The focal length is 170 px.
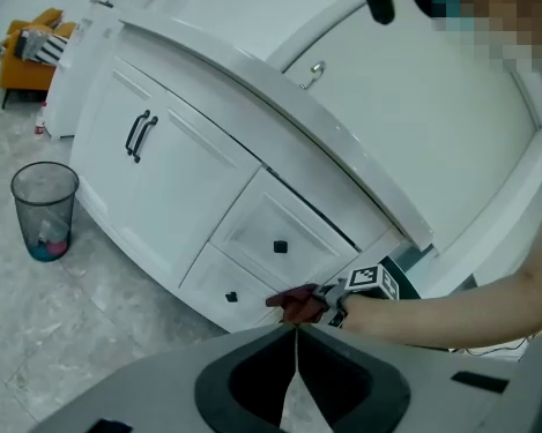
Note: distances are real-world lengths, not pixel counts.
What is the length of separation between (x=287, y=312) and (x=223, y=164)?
0.376 meters

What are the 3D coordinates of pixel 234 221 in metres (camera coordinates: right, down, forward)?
(-0.083, 0.010, 0.394)

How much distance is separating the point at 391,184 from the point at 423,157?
0.846 meters

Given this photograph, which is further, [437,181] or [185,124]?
[437,181]

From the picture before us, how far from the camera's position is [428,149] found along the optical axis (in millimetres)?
740

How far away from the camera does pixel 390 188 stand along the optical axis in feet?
0.899

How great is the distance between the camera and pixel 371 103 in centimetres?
76.1

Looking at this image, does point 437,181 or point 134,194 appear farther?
point 437,181

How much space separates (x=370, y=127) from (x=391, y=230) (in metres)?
0.731

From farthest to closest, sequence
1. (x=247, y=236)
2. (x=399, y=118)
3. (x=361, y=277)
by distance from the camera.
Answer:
(x=399, y=118)
(x=247, y=236)
(x=361, y=277)

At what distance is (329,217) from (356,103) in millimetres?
801

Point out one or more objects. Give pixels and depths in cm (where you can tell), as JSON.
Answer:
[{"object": "mesh waste bin", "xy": [43, 211]}, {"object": "cabinet", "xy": [179, 172], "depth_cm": 38.5}, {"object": "cloth", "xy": [295, 301], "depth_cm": 39.7}]

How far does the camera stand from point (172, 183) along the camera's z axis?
1.297 ft

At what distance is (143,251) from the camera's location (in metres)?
0.473

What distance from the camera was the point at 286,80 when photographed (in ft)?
0.860

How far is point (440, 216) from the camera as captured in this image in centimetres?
80.6

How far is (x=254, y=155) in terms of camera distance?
0.348 metres

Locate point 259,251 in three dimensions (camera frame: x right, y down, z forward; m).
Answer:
(-0.028, 0.081, 0.406)
